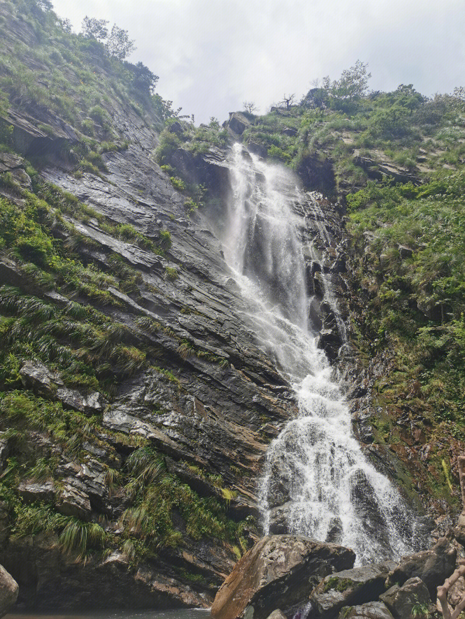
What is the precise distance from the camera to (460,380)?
33.2ft

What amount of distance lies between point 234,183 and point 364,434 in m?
23.1

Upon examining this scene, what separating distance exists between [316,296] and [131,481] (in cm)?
1354

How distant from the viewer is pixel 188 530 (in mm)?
7762

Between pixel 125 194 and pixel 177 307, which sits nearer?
pixel 177 307

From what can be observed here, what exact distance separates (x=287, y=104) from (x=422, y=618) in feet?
182

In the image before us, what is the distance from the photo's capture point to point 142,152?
26.6 m

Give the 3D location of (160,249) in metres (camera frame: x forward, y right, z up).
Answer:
(16.80, -3.95, 3.28)

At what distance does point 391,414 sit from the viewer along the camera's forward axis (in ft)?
36.6

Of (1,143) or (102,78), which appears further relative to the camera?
(102,78)

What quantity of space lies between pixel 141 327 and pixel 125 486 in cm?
549

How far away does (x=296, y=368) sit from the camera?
14.0 metres

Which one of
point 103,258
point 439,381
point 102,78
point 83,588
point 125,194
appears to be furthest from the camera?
point 102,78

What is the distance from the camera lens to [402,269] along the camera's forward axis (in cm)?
1429

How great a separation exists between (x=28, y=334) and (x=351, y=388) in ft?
38.9

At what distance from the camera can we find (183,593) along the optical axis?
6.90 metres

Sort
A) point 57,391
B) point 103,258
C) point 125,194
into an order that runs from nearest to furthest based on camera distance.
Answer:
point 57,391
point 103,258
point 125,194

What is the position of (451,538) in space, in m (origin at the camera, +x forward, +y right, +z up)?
(6.19, 4.41, -4.62)

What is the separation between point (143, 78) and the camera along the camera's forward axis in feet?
131

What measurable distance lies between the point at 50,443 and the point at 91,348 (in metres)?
3.34

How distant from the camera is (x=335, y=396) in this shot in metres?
12.8

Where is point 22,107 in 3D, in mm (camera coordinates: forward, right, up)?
(17859, -12239, 11775)

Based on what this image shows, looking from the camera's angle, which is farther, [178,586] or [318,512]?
[318,512]
